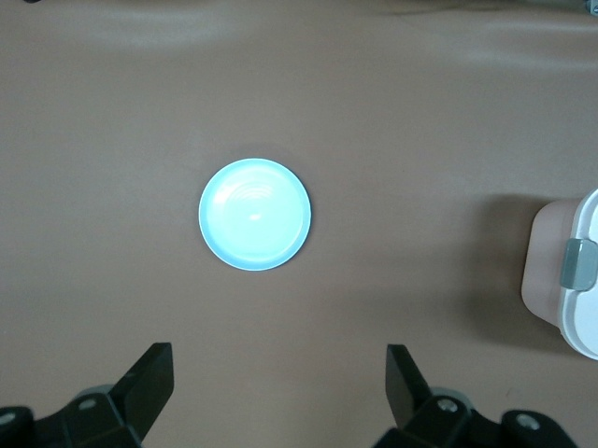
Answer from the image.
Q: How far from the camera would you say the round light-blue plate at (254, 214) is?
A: Approx. 61.3 centimeters
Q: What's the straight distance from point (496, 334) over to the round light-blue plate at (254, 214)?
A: Approx. 46.2 centimeters
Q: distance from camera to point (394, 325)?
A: Approx. 61.9 centimeters
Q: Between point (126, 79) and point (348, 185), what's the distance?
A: Approx. 41.9 centimeters
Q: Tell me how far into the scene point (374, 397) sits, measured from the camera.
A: Approx. 62.4 centimeters
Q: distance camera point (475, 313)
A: Approx. 61.4 centimeters
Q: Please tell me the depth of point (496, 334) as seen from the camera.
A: Approx. 61.5 centimeters
